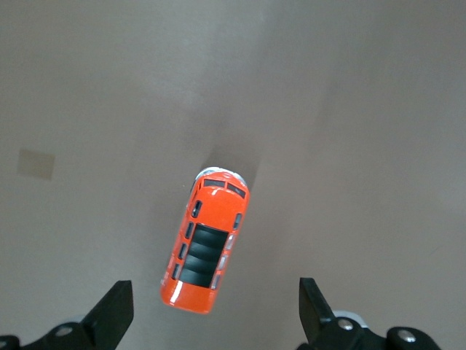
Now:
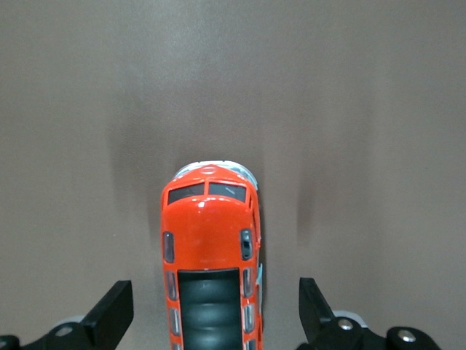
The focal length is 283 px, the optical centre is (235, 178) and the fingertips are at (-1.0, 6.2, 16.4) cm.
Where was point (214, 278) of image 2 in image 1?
[214, 233]
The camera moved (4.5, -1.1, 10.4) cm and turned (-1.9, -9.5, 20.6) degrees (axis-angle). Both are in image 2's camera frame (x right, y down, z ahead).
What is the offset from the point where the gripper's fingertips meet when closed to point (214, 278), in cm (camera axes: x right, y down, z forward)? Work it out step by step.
Same point in image 1: (214, 233)
Lens distortion: small
With the camera's turn undone = (214, 233) rotated by (1.9, 9.5, -20.6) degrees = (279, 219)
Parallax in x = 279 - 214 = 65 px
Pixels from centre = 279 - 235 = 44 px
Depth = (focal length * move right - pixels from centre * move ahead) / parallax = (283 * 4.5 - 44 * 10.4) / 65 = (1273.5 - 457.6) / 65 = 815.9 / 65 = 12.6 cm
Right of the camera = (x - centre x) * depth / focal length = (214 - 235) * 12.6 / 283 = -0.9 cm
Down from the camera = (y - centre y) * depth / focal length = (278 - 178) * 12.6 / 283 = 4.5 cm
Offset = (right, down, depth) - fingertips = (-0.9, 4.5, 12.6) - (-1.0, 6.2, 16.4) = (0.1, -1.7, -3.8) cm
If I closed now, would that point be between the fingertips? no
